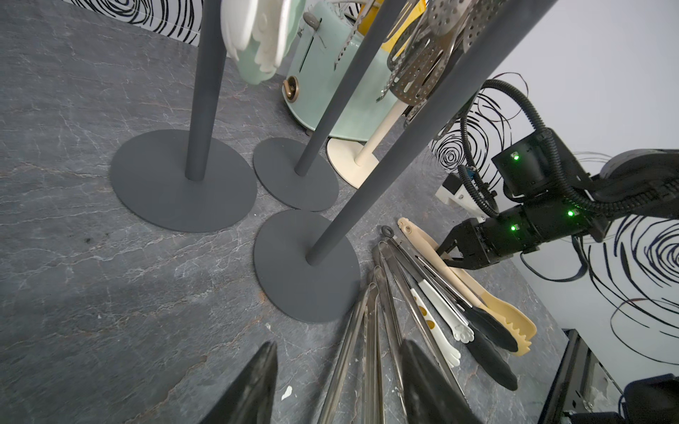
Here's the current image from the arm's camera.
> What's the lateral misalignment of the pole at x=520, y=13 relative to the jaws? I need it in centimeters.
right: 8.9 cm
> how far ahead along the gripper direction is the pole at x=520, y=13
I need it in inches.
around 3.2 in
